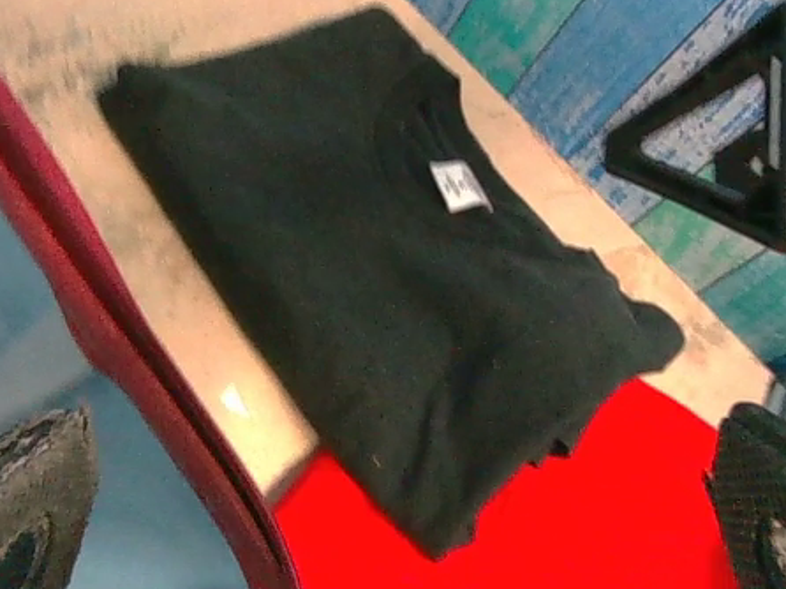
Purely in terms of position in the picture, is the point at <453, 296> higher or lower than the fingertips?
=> higher
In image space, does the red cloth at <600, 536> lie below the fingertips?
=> yes
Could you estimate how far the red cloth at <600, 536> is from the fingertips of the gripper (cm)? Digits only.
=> 29.7
